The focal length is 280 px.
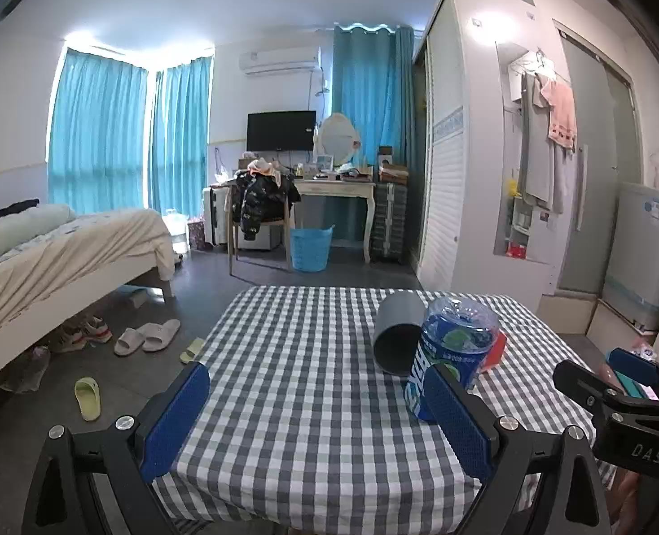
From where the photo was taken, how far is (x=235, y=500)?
0.475 ft

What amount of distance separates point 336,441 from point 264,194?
1.687 m

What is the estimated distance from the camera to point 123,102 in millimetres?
2194

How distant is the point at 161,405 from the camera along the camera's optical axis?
68 millimetres

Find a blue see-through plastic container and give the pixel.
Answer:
(456, 354)

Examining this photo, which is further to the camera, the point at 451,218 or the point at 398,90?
the point at 398,90

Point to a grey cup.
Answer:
[398, 336]

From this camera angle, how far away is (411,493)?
0.150 m

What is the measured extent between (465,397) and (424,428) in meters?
0.177

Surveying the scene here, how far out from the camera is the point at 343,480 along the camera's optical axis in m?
0.164

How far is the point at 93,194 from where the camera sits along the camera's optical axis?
6.953 ft

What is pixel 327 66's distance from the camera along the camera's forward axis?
7.729ft

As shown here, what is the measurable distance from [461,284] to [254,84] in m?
2.839

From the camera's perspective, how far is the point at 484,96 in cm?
96.9

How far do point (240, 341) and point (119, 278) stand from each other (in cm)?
122.4

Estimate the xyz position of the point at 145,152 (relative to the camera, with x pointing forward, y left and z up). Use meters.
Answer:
(2.806, 2.366, 1.573)

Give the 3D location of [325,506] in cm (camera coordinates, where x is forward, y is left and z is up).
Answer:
(14.5, 0.0, -17.3)

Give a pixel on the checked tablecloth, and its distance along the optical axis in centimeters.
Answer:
(304,385), 27.1 centimeters

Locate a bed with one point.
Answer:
(57, 259)

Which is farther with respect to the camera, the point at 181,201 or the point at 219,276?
the point at 181,201
